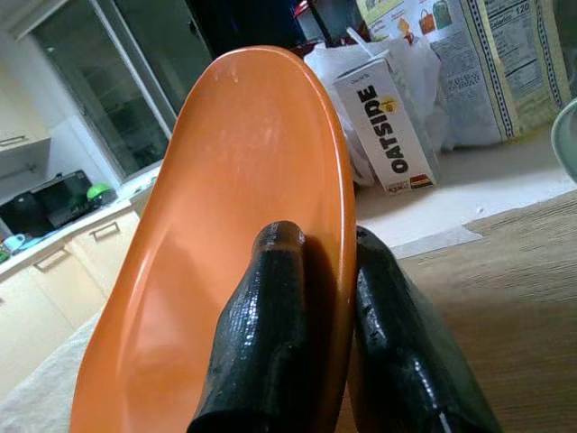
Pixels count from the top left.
more distant: the small carton near (389, 126) or the point at (368, 345): the small carton near (389, 126)
estimated 3D distance, the point at (270, 175) to the small carton near (389, 126): 181 millimetres
the point at (270, 175) z-depth: 144 millimetres
nearest pick (the point at (124, 272), the point at (279, 210)): the point at (279, 210)
